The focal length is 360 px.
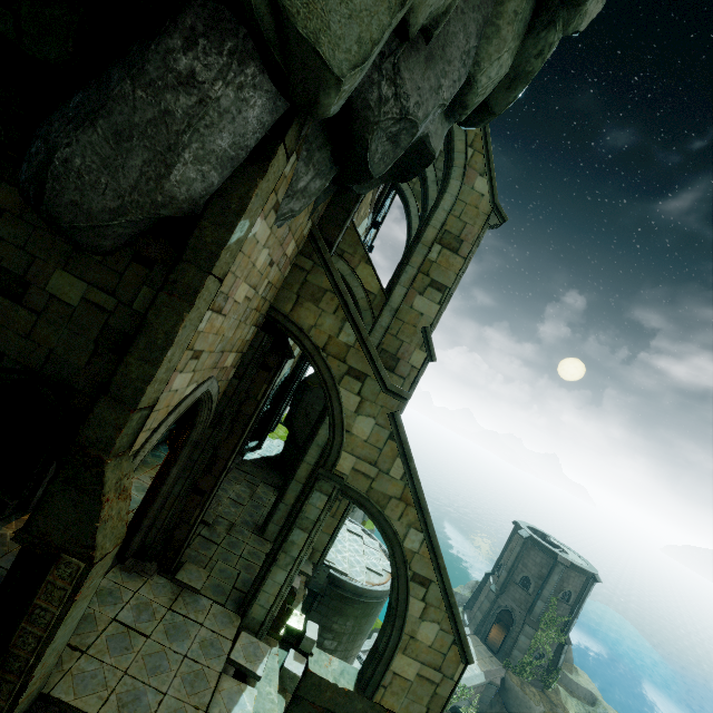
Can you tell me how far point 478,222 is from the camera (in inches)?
560

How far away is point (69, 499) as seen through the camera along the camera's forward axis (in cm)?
543

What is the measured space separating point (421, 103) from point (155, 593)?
12685mm

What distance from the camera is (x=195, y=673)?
773 cm

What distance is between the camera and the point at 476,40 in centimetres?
701

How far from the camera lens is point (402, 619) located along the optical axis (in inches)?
388

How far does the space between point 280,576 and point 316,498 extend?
2.30m

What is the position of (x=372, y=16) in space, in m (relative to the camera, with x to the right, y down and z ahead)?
(0.22, -4.57, 4.79)

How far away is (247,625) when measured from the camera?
955cm

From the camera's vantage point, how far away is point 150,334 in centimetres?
559

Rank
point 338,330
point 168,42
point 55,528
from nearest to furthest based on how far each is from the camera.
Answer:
point 168,42, point 55,528, point 338,330

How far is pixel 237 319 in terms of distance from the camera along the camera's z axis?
777 cm

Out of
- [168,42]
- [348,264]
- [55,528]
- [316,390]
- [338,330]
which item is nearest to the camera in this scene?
[168,42]

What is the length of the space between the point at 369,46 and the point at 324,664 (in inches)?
552

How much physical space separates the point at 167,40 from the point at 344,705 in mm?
14621

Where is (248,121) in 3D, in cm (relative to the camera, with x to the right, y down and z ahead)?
(-161, -352, 535)

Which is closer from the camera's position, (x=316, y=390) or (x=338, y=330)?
(x=338, y=330)

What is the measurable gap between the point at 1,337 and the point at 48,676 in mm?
5814

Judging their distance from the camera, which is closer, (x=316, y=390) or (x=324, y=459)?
(x=324, y=459)

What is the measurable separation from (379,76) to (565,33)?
5.39 m

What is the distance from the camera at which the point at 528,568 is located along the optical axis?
1194 inches

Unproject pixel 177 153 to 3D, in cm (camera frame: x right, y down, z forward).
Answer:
(-246, -280, 491)
